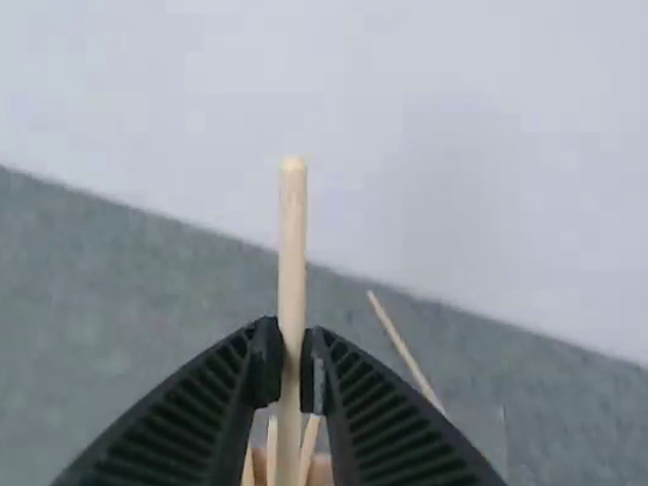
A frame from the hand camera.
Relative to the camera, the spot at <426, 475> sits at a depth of 8.5 centimetres.
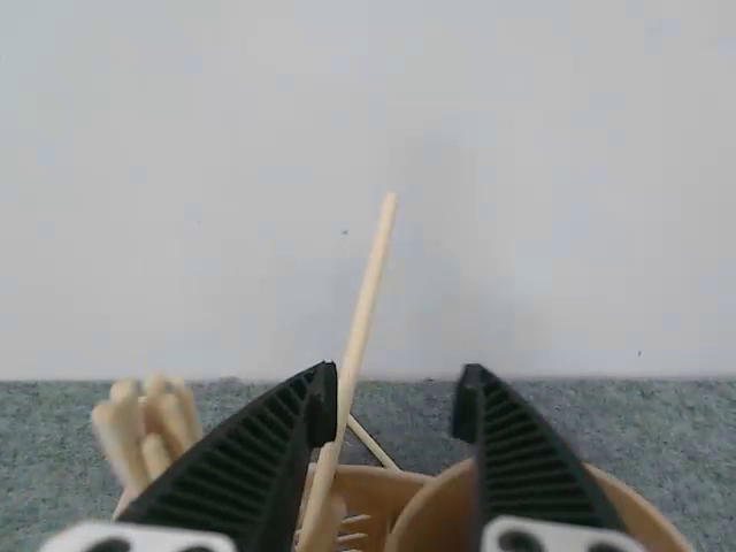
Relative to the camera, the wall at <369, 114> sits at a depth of 26.4 centimetres.
